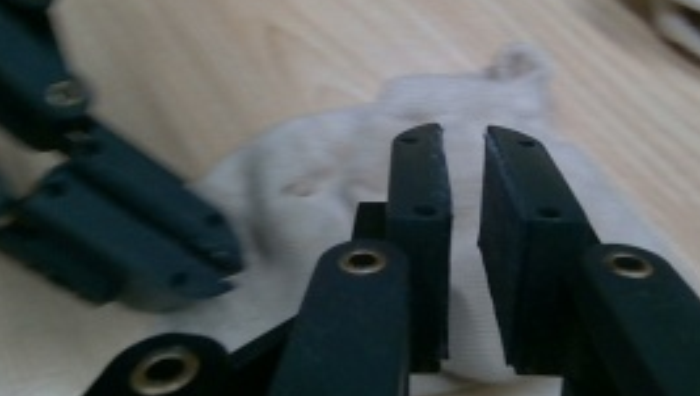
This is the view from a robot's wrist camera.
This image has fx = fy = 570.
Give me the depth of the spot at pixel x=677, y=305. 5.8 centimeters, roughly.
Would the spot at pixel x=218, y=98 be more than 30 centimeters from the camera in this shot? (Y/N) N
Find the distance between the spot at pixel x=51, y=274 and the camera. It's roughly 11.4 centimeters from the lens.
Looking at this photo, what's the depth of the spot at pixel x=567, y=213? Roughly 7.0 centimeters.
The spot at pixel x=523, y=310 is how far from the camera? Depth: 7.3 centimeters.
does the spot at pixel x=266, y=271 exceed 8.2 centimeters in distance from the camera
(Y/N) Y
Looking at this photo, what's the depth of the spot at pixel x=51, y=53? About 11.5 centimeters.
